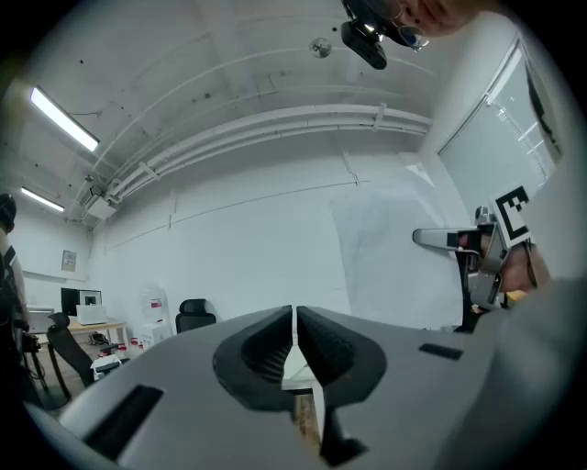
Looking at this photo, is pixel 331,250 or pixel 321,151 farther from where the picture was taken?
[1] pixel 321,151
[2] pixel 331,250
1

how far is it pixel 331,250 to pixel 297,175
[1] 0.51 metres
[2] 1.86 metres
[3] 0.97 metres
3

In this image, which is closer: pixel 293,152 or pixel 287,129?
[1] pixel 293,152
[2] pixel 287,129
2

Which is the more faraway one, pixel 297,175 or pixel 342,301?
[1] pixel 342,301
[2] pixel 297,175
2

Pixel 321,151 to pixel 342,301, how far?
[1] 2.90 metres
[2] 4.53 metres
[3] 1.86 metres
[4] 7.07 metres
3

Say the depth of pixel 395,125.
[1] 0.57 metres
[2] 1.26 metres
2

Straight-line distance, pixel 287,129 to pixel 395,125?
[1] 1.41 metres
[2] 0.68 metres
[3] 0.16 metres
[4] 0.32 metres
1

